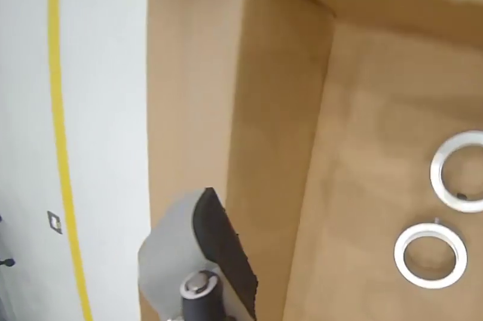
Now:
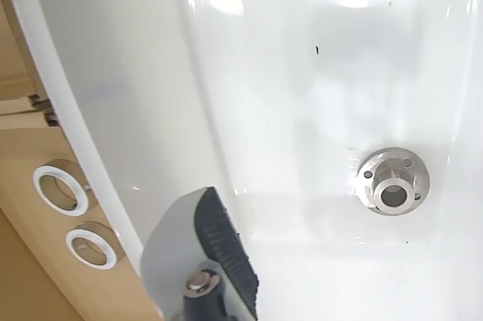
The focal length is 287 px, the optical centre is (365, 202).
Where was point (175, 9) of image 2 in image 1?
out of view
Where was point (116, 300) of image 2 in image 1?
[366, 320]
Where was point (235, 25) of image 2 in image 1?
out of view
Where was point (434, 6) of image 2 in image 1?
out of view
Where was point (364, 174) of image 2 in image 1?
out of view
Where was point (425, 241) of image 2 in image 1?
out of view
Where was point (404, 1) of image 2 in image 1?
out of view
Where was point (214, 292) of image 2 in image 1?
on the gripper
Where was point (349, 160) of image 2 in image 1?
out of view
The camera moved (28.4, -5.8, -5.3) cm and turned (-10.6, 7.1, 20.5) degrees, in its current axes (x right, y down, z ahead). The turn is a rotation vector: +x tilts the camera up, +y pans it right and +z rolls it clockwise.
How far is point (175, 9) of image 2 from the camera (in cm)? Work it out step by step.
Match in image 1: out of view, so can't triangulate
Depth: about 16.5 cm
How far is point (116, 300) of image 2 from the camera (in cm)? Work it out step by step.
Match in image 1: (366, 320)
Lens distortion: too large to triangulate
Depth: about 31.3 cm
